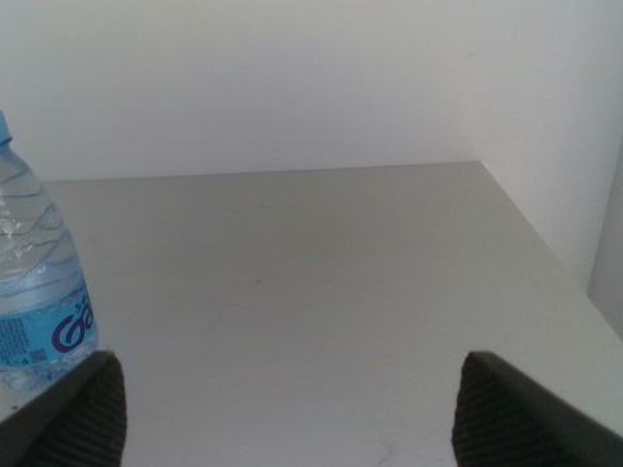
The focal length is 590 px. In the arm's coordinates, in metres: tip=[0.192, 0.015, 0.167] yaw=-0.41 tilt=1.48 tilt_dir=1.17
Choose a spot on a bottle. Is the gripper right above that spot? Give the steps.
Bottle: pixel (11, 240)
Spot straight below the gripper: below the picture
Error right in the picture ≈ -0.140 m
Error up in the picture ≈ 0.178 m
Picture right, in the arm's axes = (cos(yaw), sin(yaw)) = (cos(-0.41), sin(-0.41)) = (0.917, -0.399)
Picture up, in the arm's axes = (-sin(yaw), cos(yaw)) = (0.399, 0.917)
Move = error right × picture right + error up × picture up = -0.140 × (0.917, -0.399) + 0.178 × (0.399, 0.917) = (-0.057, 0.219) m
Target = tip + move = (0.192, 0.015) + (-0.057, 0.219) = (0.135, 0.234) m
Distance to move = √((-0.057)² + 0.219²) = 0.226 m
Lined up (within 0.02 m)? 0.226 ≥ 0.02, so no
